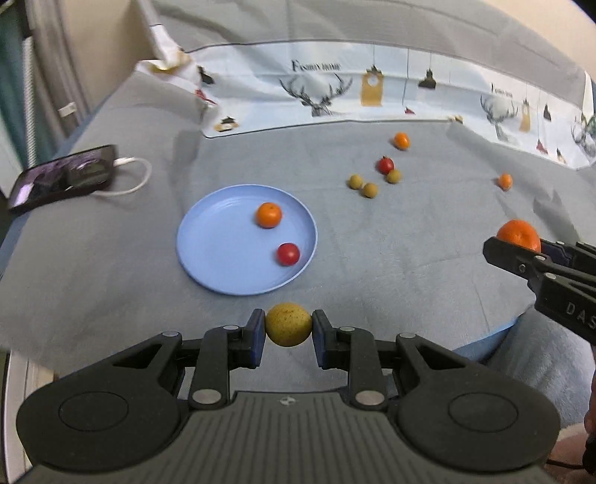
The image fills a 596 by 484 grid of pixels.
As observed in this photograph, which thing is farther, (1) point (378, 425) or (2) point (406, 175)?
(2) point (406, 175)

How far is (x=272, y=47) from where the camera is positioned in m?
0.540

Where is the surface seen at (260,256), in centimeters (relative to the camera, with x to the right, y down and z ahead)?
(-5.2, 2.0, 38.0)

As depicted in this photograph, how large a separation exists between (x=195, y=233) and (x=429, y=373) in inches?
14.51

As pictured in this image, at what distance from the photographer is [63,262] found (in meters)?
0.195

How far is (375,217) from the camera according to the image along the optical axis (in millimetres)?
447

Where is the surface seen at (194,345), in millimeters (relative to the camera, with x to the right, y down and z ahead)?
(-39, 39, 93)

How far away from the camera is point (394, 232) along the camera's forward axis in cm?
42.9

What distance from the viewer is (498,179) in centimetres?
53.8

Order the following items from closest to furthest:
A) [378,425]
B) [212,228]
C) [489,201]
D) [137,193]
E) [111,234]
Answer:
1. [378,425]
2. [111,234]
3. [137,193]
4. [212,228]
5. [489,201]

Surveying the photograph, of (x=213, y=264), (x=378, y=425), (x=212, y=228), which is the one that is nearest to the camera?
(x=378, y=425)

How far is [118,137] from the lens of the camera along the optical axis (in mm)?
308

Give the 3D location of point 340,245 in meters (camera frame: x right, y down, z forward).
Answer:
(0.063, 0.005, 0.408)

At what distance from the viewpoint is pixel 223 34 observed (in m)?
0.499

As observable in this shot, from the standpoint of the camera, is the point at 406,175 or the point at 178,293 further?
the point at 406,175

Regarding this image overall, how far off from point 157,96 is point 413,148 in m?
0.538

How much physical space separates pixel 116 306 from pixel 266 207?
24.7cm

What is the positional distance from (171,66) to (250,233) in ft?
1.220

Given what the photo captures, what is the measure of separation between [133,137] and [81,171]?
0.111 metres

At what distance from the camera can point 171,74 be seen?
0.444 meters

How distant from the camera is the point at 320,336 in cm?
10.9

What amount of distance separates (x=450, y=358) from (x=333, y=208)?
1.284 ft

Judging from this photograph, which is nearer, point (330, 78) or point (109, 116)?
point (109, 116)
